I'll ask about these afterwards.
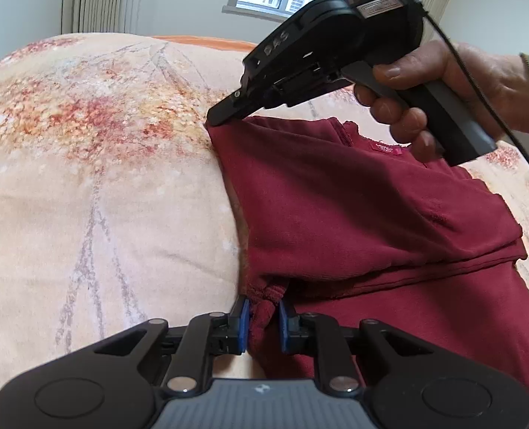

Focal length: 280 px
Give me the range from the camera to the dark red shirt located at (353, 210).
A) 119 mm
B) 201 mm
B
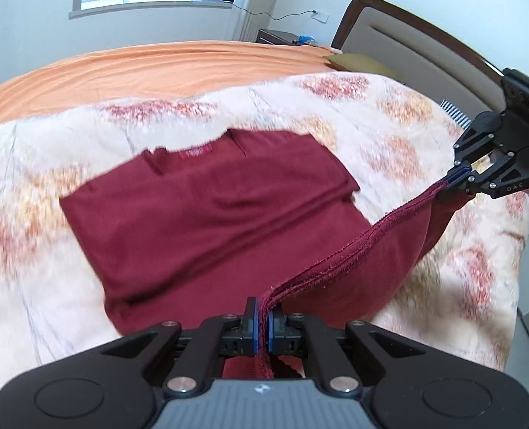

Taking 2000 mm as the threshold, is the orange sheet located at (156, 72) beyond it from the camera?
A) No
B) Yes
A
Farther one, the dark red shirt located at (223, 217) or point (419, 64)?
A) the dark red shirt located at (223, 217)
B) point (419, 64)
B
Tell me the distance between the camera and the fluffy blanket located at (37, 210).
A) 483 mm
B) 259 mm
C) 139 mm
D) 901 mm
B
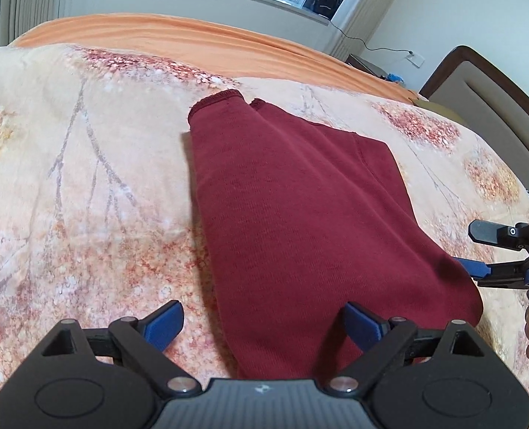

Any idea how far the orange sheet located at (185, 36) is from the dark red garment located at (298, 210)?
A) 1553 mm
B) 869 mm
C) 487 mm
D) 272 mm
B
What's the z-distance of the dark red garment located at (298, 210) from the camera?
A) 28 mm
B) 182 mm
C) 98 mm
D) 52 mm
B
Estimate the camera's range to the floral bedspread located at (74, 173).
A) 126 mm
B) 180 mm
B
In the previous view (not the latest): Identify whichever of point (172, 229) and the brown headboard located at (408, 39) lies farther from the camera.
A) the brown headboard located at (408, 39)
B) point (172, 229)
A
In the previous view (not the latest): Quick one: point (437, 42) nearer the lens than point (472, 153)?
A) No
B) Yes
A
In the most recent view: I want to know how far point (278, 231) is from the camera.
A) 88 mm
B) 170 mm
B
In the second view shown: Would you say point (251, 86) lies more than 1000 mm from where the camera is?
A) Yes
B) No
B
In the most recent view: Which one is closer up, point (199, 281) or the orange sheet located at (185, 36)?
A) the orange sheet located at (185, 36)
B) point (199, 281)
B
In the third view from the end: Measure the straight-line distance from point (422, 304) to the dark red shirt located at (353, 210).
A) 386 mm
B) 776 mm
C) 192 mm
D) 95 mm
D
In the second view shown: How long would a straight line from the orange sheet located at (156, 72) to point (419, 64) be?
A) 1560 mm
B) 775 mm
A
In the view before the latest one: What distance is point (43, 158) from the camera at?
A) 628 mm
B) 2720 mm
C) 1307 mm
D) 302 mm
D
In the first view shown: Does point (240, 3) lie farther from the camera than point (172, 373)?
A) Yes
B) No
A
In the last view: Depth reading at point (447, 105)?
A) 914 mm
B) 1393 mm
B
